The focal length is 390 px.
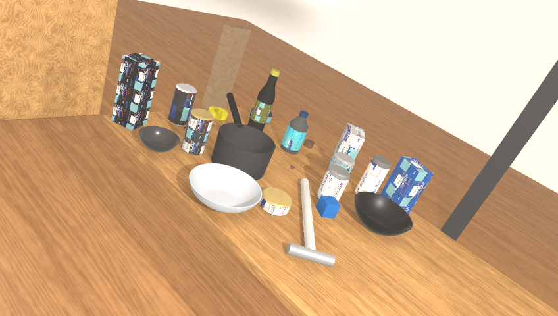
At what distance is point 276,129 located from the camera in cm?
150.8

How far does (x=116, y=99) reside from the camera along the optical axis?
1.10m

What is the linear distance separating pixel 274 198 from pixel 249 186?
75 millimetres

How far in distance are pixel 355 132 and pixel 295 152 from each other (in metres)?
0.22

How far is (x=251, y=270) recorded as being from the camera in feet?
2.78

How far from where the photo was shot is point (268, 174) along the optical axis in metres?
1.19

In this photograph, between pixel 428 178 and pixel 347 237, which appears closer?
pixel 347 237

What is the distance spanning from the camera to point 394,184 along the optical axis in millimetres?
1253

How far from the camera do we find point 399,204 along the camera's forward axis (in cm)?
122.4

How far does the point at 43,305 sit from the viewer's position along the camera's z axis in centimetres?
130.3

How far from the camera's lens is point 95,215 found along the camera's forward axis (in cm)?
173.5

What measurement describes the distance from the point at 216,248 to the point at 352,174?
0.79 metres

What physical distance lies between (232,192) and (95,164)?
1.32 meters

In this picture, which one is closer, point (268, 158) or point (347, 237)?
point (347, 237)

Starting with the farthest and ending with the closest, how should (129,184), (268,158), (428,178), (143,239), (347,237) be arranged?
(129,184), (143,239), (428,178), (268,158), (347,237)

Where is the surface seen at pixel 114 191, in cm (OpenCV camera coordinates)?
(-80.3, 16.5, 191.2)

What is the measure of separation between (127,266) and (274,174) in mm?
787

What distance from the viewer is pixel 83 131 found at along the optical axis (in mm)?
2261

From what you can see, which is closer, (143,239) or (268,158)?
(268,158)

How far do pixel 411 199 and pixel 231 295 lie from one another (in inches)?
33.35

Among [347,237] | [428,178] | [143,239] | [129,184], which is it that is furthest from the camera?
[129,184]

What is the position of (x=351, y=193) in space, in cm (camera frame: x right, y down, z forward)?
(23.3, 11.4, 127.1)

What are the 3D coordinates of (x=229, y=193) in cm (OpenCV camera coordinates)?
(-12.9, 9.1, 102.0)
